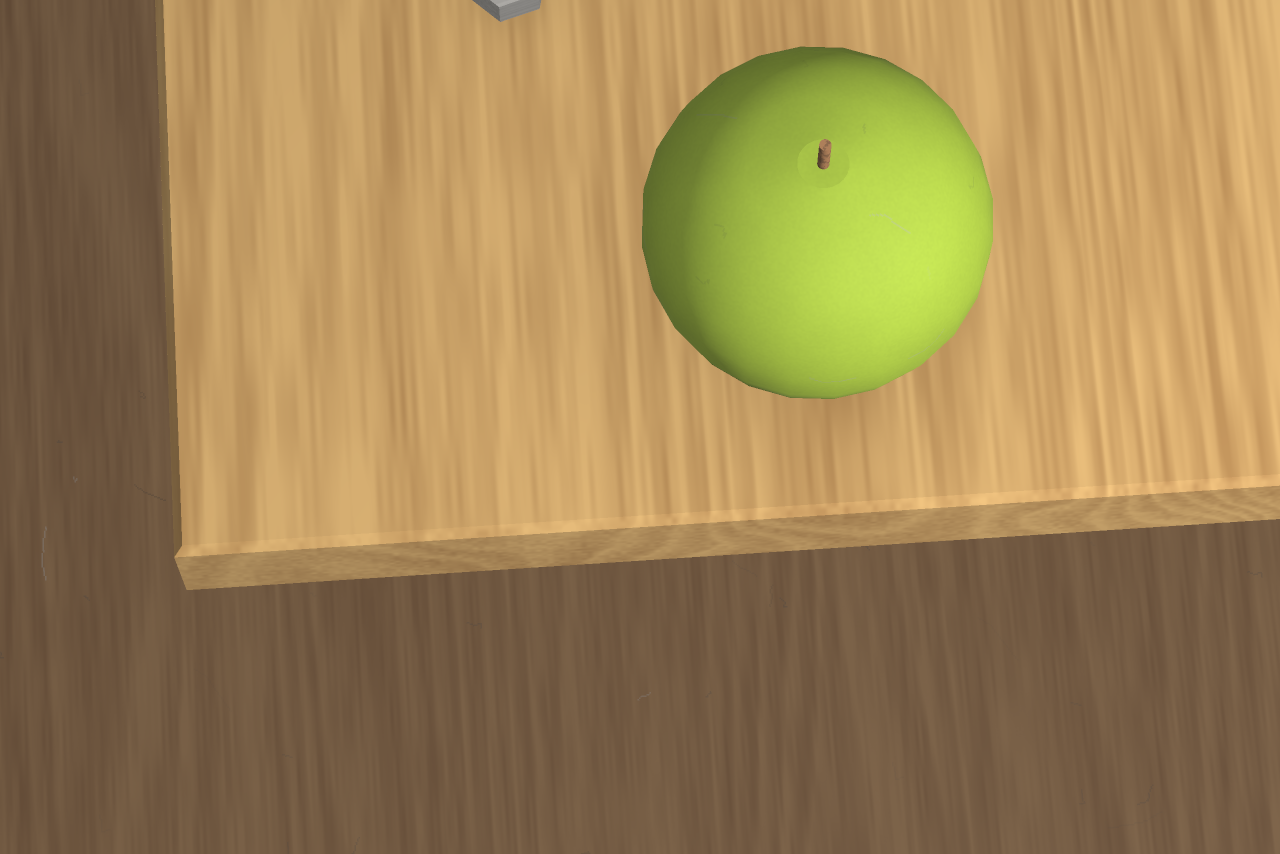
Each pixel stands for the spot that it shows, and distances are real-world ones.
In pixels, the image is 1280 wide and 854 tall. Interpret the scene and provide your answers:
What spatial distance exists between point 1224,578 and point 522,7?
0.841 meters

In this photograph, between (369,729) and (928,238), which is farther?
(369,729)

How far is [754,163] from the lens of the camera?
2.791ft

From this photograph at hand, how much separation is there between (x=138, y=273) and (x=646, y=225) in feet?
2.975

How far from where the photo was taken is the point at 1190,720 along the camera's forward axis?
1694 mm

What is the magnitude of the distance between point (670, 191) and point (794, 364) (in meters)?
0.044

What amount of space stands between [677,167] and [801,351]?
46mm

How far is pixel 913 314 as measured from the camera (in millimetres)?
856

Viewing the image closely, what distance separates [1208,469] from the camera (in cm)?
90.0

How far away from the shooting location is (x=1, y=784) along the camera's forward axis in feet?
5.533

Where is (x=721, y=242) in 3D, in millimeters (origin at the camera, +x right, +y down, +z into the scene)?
(17, -37, 852)

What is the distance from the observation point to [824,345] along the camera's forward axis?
2.806ft

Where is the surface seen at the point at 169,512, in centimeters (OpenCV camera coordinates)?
(-19.3, 3.5, 172.2)

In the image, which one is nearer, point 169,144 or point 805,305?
point 805,305

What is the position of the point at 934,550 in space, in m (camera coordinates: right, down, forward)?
(0.120, 0.050, 1.716)

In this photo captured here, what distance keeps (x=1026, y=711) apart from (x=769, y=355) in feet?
2.805

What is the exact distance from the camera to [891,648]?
67.06 inches

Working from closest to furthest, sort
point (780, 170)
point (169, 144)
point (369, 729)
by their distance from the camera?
point (780, 170) < point (169, 144) < point (369, 729)

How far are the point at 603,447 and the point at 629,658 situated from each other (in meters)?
0.806

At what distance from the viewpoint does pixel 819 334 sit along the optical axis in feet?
2.800

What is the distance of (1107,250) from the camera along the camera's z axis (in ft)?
3.003

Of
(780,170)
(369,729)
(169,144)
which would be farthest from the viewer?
(369,729)
